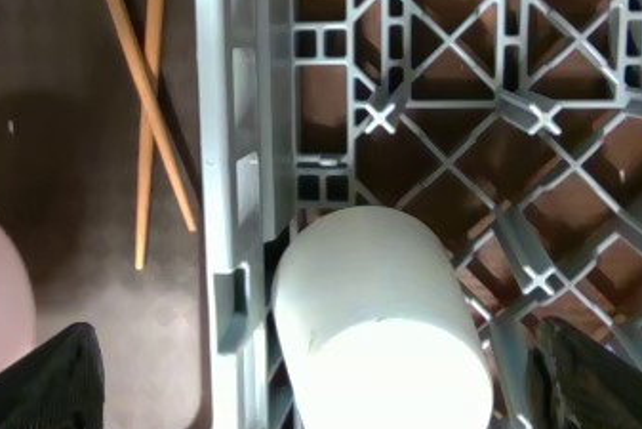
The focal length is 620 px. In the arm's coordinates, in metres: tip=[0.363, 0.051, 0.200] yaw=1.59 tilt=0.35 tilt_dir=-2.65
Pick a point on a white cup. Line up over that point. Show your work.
White cup: at (376, 330)
Going straight down, the gripper lands at: (377, 173)
Error right in the picture ≈ 0.007 m
Error up in the picture ≈ -0.028 m
Picture right, in the arm's axes = (cos(yaw), sin(yaw)) = (cos(1.59), sin(1.59)) = (-0.019, 1.000)
Picture up, in the arm's axes = (-sin(yaw), cos(yaw)) = (-1.000, -0.019)
Move = error right * picture right + error up * picture up = 0.007 * (-0.019, 1.000) + (-0.028) * (-1.000, -0.019) = (0.028, 0.008) m
Goal = tip + move = (0.363, 0.051) + (0.028, 0.008) = (0.391, 0.059) m
Length of the move = sqrt(0.028^2 + 0.008^2) = 0.029 m
Lined up to begin with (within 0.02 m)? 0.029 >= 0.02, so no
